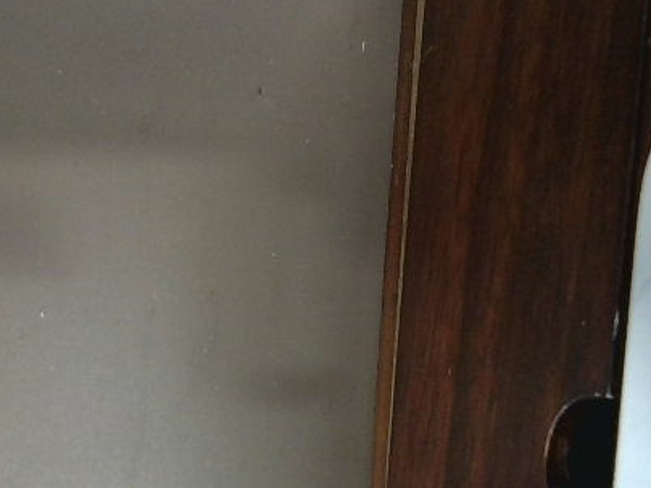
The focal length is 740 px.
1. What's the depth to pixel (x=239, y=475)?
Roughly 26 centimetres
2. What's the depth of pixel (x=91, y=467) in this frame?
Roughly 24 centimetres
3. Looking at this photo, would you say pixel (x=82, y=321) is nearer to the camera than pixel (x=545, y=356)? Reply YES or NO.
NO
